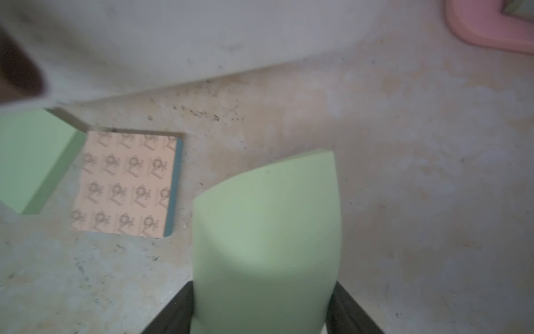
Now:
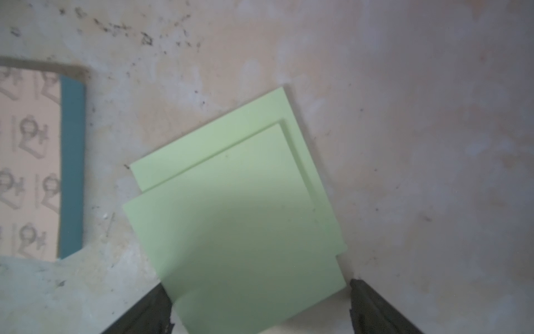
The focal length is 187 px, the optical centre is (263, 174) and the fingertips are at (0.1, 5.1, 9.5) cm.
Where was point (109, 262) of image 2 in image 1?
[187, 243]
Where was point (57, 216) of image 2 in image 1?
[165, 210]
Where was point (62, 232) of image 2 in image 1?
[167, 220]
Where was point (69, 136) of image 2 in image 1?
[175, 167]
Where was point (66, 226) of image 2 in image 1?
[168, 217]
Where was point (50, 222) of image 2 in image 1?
[161, 214]
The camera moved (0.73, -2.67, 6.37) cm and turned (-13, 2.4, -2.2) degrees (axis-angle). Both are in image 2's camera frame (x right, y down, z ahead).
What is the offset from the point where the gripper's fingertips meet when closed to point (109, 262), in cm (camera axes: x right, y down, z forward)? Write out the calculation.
Match in image 1: (187, 243)
Lens distortion: small
Corrected for the turn = (187, 243) rotated by (13, -2.4, 2.2) degrees = (180, 196)
Shift in x = 180 - 109 = 71 px
Pixels from centre = 180 - 263 = -83 px
Depth = (focal length · move right - pixels from centre · move ahead) / shift = (187 · 0.73 - (-83) · 6.37) / 71 = (136.51 - (-528.71)) / 71 = 665.22 / 71 = 9.4 cm
Right of the camera ≈ -7.7 cm
Down from the camera ≈ 4.1 cm
From the fingertips = (right, down, depth) - fingertips = (-7.7, 4.1, 9.4) - (0.1, 5.1, 9.5) = (-7.8, -1.0, -0.1) cm
Would closing now pinch that exact spot? no
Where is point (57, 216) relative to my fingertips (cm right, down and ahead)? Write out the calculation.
Match in image 1: (165, 210)
Lens distortion: small
Corrected for the turn = (165, 210) rotated by (13, -2.4, 2.2) degrees = (156, 164)
Shift in x = 156 - 57 = 99 px
Pixels from centre = 156 - 263 = -107 px
Depth = (focal length · move right - pixels from centre · move ahead) / shift = (187 · 0.73 - (-107) · 6.37) / 99 = (136.51 - (-681.59)) / 99 = 818.1 / 99 = 8.3 cm
Right of the camera ≈ -9.1 cm
Down from the camera ≈ 1.7 cm
From the fingertips = (right, down, depth) - fingertips = (-9.1, 1.7, 8.3) - (0.1, 5.1, 9.5) = (-9.2, -3.4, -1.2) cm
Would closing now pinch that exact spot? no
